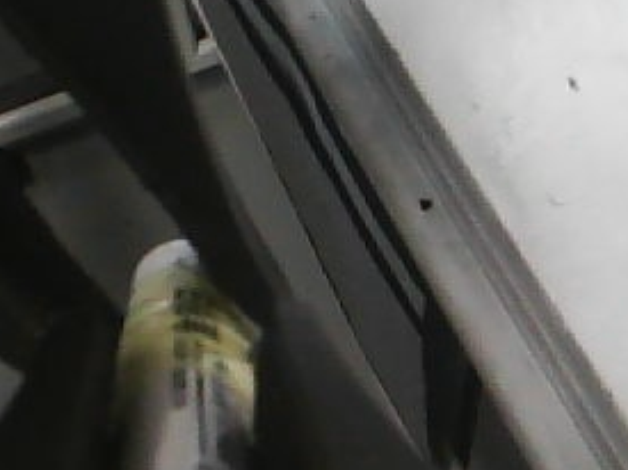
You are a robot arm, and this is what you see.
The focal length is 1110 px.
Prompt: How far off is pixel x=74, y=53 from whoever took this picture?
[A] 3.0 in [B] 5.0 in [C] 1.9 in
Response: B

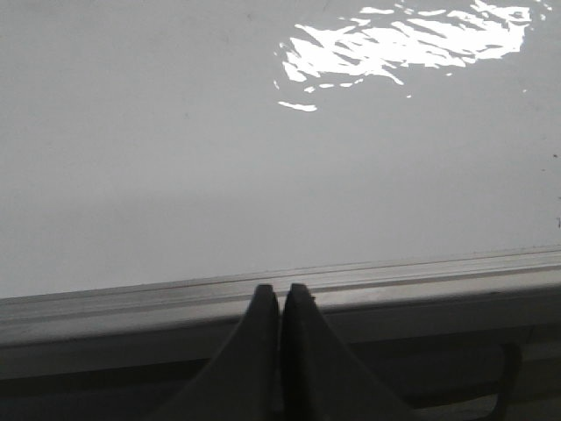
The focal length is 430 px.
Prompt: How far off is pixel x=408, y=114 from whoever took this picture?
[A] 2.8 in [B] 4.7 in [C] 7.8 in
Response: C

